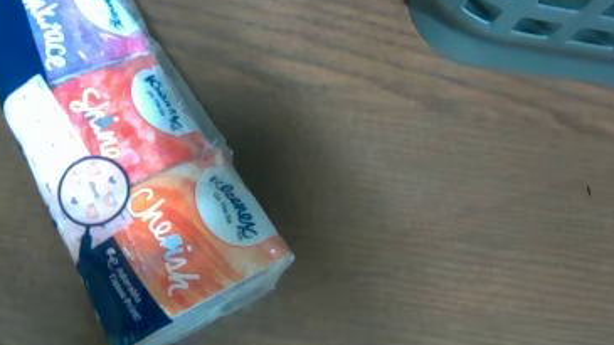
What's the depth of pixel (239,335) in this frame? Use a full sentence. Measured from the camera, pixel (239,335) is 24.4 centimeters away.
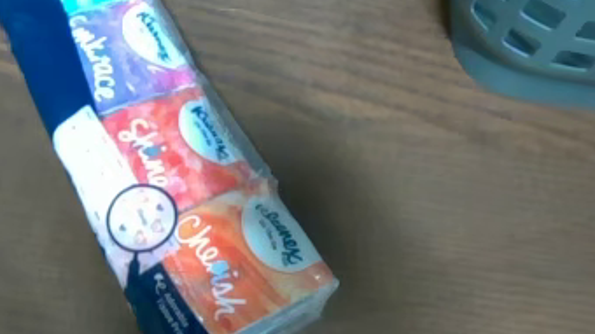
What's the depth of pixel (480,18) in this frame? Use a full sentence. Measured from the camera, pixel (480,18) is 31.0 centimeters away.
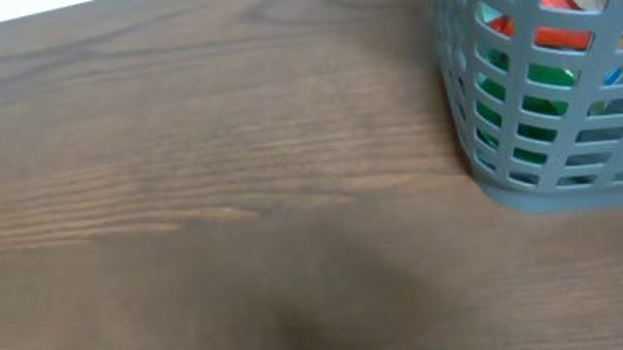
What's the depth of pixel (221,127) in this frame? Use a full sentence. Measured from the camera, pixel (221,127) is 46.8 centimeters away.
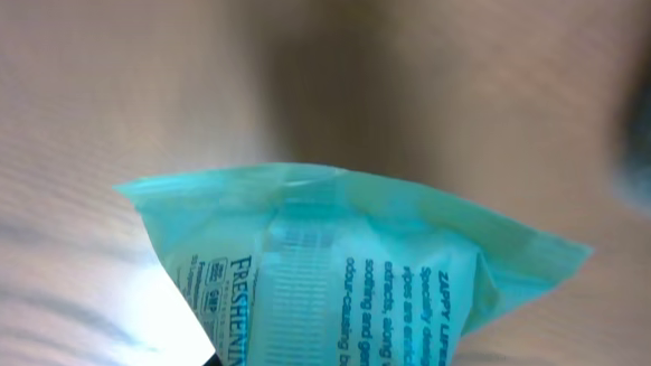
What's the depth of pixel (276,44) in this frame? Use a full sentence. Measured from the camera, pixel (276,44) is 24.0 centimeters away.
